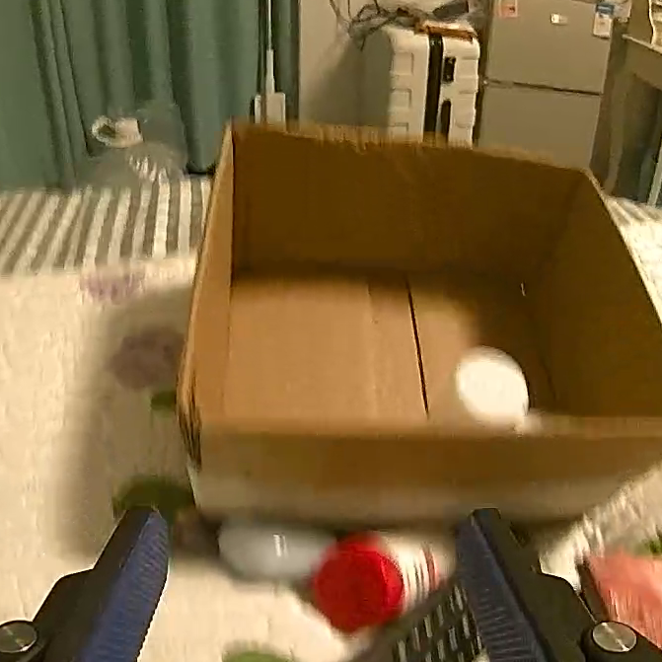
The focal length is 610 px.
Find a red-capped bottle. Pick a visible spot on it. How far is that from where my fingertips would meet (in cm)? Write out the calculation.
Where the fingertips would meet: at (308, 521), depth ≈ 13.1 cm
Red-capped bottle: at (356, 582), depth ≈ 22.1 cm
Ahead = object depth − fingertip depth = 22.1 − 13.1 = 9.0 cm
Right of the fingertips ≈ 1.8 cm
Down from the fingertips ≈ 4.9 cm
Straight-line distance = √(ahead² + right² + down²) = √(9.0² + 1.8² + 4.9²) = 10.4 cm
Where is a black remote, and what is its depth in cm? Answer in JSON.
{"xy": [412, 660], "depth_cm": 20.1}
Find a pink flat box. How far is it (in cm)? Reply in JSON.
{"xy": [644, 601], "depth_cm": 22.5}
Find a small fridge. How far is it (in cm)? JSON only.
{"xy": [541, 88], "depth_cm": 153.6}
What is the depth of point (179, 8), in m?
1.743
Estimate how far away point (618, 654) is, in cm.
6.5
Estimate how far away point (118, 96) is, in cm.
191.0
